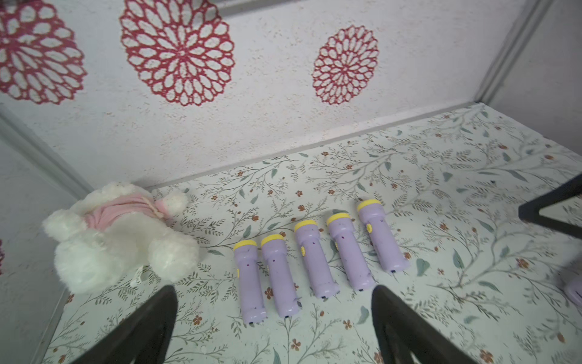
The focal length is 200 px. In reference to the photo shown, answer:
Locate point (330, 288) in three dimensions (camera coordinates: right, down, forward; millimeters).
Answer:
(82, 156, 314)

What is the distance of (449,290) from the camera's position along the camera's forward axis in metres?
0.317

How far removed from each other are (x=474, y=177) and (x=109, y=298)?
2.541 feet

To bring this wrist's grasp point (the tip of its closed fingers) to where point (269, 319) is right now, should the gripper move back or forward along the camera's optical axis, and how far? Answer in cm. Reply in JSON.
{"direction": "forward", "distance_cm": 23.1}

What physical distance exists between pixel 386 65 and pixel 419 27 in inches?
3.45

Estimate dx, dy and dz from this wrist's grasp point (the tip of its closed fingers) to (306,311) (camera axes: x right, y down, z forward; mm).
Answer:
(47, 146, 232)

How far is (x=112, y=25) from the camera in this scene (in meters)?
0.355

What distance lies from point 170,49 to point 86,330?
1.648ft

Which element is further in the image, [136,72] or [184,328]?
[136,72]

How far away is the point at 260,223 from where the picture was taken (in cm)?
44.4

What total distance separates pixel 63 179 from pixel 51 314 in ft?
0.943

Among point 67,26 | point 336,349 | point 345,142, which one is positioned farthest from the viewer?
point 345,142

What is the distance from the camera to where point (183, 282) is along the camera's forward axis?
0.386 meters

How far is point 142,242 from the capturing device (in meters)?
0.353

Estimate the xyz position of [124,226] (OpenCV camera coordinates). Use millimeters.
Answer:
(-272, 78, 364)

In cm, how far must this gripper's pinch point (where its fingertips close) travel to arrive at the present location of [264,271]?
30.0

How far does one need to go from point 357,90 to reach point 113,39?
1.734 ft

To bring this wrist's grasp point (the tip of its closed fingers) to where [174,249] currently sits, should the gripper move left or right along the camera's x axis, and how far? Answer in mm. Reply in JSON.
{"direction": "left", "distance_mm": 160}

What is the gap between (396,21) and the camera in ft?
1.438

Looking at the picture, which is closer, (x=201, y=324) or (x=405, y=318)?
(x=405, y=318)

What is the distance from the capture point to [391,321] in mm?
80

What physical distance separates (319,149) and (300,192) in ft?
0.496

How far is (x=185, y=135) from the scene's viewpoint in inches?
20.37

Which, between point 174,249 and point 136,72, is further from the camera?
point 136,72

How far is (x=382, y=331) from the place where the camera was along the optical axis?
0.086 metres

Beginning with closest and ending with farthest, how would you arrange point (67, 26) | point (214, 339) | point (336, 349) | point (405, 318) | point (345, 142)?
point (405, 318), point (336, 349), point (214, 339), point (67, 26), point (345, 142)

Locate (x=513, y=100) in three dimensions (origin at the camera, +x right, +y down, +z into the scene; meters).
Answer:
(0.681, -0.213, 0.586)
